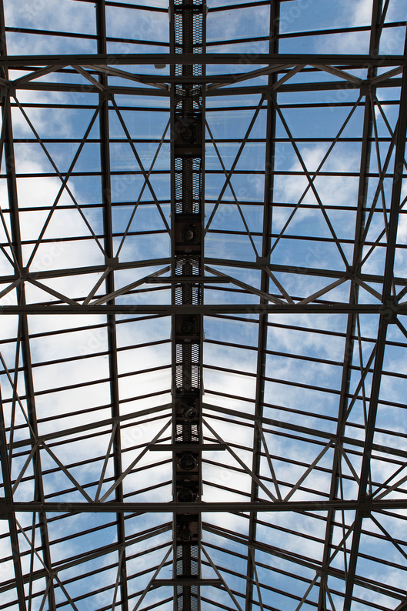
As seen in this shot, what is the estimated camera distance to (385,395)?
62.4 feet

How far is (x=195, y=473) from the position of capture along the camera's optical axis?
20736mm

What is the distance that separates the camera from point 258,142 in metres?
18.3

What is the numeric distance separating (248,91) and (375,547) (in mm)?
15059

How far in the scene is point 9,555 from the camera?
1991 centimetres

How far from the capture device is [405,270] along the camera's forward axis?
17.7m

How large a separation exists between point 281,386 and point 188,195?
23.5ft

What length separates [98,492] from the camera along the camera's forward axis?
58.2 feet

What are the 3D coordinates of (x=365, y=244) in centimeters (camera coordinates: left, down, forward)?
(-477, -180, 1803)

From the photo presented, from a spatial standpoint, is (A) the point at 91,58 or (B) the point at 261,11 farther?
(B) the point at 261,11

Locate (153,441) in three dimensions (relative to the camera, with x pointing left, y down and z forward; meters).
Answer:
(1.64, 4.46, 19.71)

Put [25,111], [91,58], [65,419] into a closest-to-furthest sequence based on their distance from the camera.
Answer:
[91,58] → [25,111] → [65,419]

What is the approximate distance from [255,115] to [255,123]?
643 mm

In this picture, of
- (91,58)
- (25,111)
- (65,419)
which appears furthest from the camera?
(65,419)

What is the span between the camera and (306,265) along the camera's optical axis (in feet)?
61.9

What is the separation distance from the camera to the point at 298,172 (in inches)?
712

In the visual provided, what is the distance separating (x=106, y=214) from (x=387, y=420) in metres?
11.0

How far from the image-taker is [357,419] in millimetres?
19638

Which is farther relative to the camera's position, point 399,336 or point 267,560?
point 267,560

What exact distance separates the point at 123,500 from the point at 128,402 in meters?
3.84

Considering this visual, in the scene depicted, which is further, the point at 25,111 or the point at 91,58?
the point at 25,111

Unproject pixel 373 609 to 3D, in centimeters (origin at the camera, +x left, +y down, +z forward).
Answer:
(-579, 1036, 2053)

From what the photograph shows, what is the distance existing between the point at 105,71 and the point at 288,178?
6186 millimetres
